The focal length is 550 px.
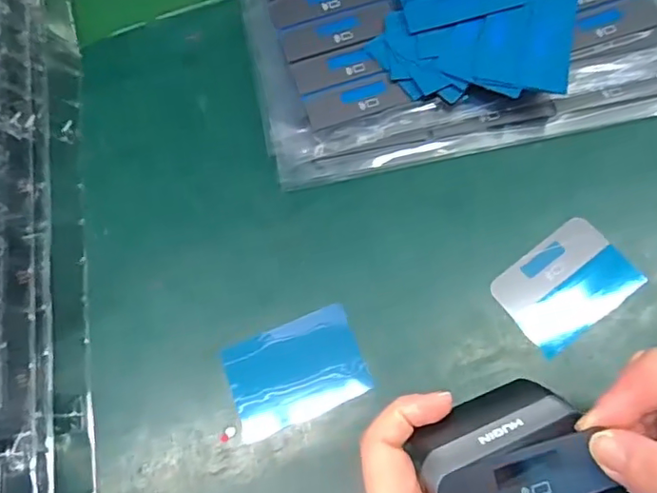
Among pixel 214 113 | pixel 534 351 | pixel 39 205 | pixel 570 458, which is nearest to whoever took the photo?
pixel 570 458

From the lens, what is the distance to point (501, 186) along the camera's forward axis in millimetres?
320

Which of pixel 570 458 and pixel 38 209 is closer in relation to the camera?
pixel 570 458

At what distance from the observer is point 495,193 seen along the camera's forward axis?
31.9cm

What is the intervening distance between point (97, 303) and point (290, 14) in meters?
0.212

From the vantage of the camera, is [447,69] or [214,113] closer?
[447,69]

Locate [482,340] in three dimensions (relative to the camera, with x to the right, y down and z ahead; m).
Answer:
(0.082, 0.050, 0.293)

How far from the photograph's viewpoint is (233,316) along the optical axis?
310mm

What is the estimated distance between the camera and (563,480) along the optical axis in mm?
210

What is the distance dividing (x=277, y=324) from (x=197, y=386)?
0.174 ft

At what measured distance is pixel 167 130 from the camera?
0.356m

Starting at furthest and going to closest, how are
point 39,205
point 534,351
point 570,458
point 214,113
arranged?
point 214,113 > point 39,205 > point 534,351 > point 570,458

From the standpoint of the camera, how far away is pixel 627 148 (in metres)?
0.318

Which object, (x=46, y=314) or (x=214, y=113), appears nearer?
(x=46, y=314)

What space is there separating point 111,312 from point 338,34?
0.212 metres

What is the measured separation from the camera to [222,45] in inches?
14.57

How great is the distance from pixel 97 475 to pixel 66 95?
0.776ft

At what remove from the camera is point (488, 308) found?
0.298m

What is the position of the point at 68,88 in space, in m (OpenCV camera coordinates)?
(-0.171, -0.104, 0.372)

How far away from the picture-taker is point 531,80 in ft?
1.019

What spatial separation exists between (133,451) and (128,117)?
0.672 ft

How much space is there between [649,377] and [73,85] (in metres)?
0.371

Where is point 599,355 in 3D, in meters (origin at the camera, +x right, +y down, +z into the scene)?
(0.141, 0.056, 0.283)
